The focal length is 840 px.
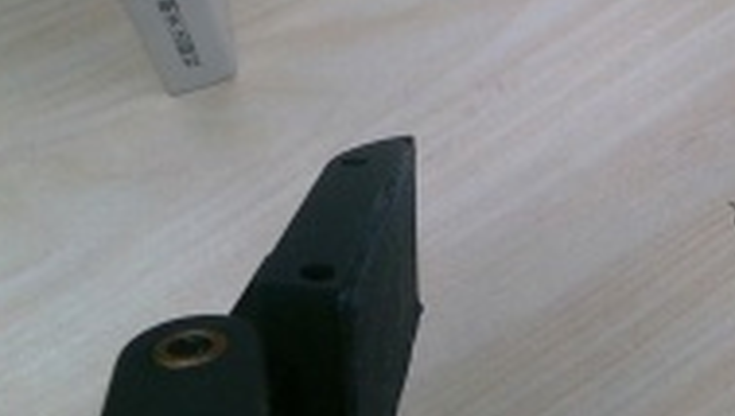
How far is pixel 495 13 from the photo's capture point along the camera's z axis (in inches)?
8.41

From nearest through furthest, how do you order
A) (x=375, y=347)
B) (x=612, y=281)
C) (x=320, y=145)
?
1. (x=375, y=347)
2. (x=612, y=281)
3. (x=320, y=145)

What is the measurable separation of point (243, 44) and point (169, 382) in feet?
0.51

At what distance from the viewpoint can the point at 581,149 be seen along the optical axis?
19.4 cm

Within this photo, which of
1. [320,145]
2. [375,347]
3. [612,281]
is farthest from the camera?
[320,145]

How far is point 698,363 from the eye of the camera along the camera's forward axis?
0.556ft

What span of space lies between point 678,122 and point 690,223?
0.089 feet

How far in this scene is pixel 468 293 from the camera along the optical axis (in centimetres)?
18.1

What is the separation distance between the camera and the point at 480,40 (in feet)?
0.69

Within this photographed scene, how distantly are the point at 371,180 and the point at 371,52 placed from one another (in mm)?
120

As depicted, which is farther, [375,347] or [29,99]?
[29,99]

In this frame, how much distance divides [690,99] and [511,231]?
58mm

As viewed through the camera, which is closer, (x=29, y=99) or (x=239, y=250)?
(x=239, y=250)

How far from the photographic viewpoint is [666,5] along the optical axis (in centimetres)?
21.1

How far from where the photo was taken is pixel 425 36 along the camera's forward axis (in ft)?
0.70

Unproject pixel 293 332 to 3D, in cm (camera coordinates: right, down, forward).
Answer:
(-0.6, 1.1, 7.8)

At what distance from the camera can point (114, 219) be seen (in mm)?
197

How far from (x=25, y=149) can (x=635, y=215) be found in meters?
0.14

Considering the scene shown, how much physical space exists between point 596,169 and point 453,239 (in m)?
0.04

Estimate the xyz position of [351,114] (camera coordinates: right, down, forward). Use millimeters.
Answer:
(-3, -22, 204)

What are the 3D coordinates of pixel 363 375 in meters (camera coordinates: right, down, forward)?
(0.000, 0.016, 0.081)

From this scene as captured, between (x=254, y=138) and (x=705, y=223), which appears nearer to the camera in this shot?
(x=705, y=223)

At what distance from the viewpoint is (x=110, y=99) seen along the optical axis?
0.695 feet
